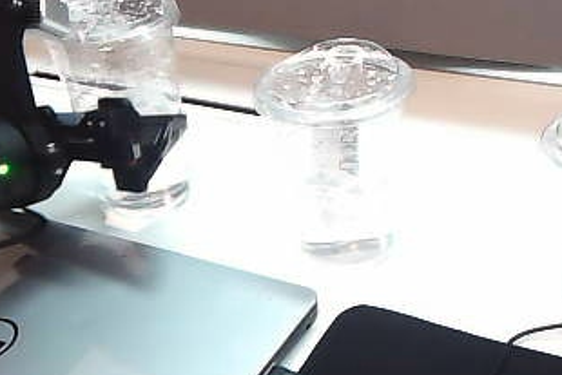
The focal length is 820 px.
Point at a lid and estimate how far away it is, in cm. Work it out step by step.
Location: (347, 78)
Edge pixels: (259, 86), (412, 75)
Size in the image = √((412 - 259)² + (86 - 75)²) = 153 px
True size ≈ 9.2 cm
Distance = focal length × true size / size in the image = 820 × 9.2 / 153 = 49.3 cm
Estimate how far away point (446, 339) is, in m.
0.47
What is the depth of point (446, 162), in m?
0.64
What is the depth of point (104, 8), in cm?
53.8
